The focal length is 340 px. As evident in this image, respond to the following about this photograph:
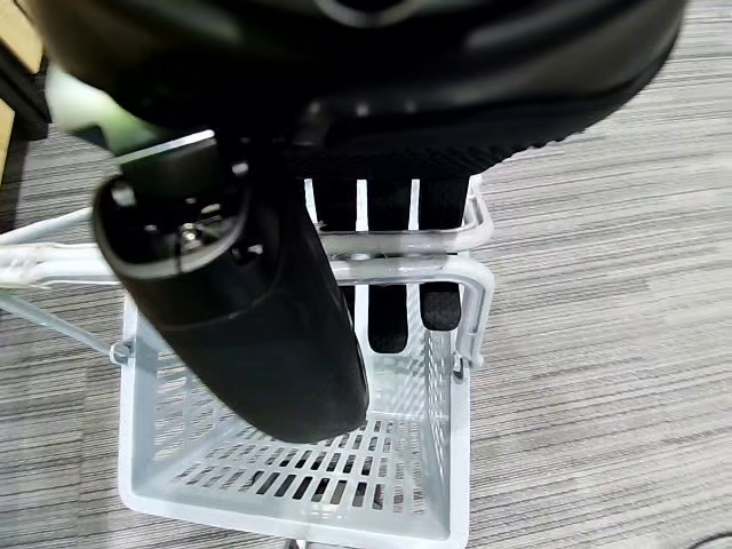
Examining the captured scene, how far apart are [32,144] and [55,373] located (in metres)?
0.559

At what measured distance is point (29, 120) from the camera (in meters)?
0.732

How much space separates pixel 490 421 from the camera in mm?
606

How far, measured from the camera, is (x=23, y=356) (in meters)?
0.635

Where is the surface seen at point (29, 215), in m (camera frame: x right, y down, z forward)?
(-0.715, -0.149, 0.735)

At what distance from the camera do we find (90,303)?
0.671 metres

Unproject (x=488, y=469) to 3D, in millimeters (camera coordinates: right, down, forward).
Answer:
(207, 308, 580)

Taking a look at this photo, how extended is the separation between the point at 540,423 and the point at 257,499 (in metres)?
0.513

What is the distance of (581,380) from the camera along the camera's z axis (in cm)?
63.0

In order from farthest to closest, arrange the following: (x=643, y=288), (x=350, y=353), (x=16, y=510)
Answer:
(x=643, y=288) > (x=16, y=510) > (x=350, y=353)

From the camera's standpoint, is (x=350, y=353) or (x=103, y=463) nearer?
(x=350, y=353)

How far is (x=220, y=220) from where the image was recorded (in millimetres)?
57

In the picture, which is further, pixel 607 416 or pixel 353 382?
pixel 607 416

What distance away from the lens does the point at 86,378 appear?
62.5 centimetres

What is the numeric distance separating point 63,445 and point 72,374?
11.9 centimetres

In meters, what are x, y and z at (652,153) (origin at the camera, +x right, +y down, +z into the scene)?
(0.674, -0.309, 0.812)

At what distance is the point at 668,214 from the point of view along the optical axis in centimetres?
75.3

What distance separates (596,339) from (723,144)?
0.635 metres

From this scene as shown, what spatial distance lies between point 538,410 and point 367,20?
693 mm

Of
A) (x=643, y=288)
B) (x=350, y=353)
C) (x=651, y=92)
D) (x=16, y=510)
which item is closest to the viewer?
(x=350, y=353)

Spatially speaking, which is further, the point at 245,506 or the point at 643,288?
the point at 643,288

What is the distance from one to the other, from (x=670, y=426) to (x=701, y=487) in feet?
0.337

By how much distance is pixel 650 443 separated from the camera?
593mm
